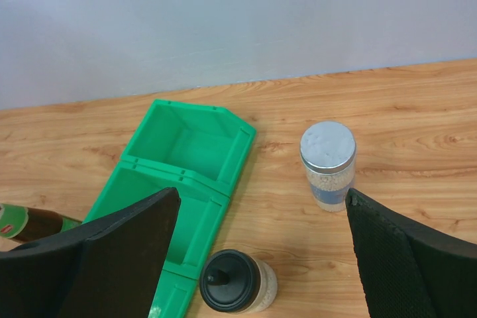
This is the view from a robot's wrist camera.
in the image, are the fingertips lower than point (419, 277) no
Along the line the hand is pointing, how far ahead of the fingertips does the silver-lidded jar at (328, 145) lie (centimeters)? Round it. 12
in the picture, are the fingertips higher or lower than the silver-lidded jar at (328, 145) lower
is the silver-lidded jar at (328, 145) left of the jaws no
